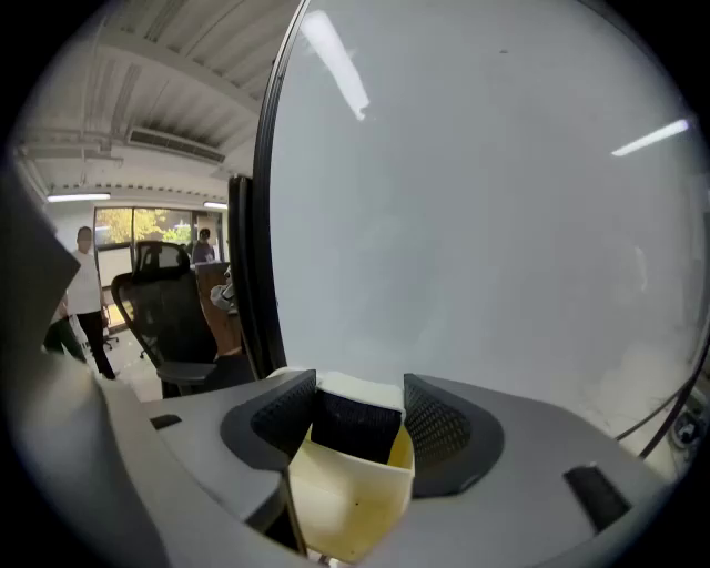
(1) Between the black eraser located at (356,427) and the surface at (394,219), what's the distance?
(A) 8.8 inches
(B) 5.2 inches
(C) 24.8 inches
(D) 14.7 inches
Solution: (B)
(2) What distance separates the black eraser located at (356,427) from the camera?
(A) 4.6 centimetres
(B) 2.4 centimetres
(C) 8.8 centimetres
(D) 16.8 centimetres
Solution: (C)
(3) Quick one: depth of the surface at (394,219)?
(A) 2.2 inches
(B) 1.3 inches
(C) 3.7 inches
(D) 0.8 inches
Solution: (C)
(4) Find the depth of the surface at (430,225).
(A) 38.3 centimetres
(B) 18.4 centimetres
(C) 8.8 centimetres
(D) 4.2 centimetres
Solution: (C)
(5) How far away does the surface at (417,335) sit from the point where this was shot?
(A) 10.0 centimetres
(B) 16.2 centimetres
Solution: (A)
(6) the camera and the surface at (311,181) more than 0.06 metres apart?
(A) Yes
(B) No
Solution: (A)
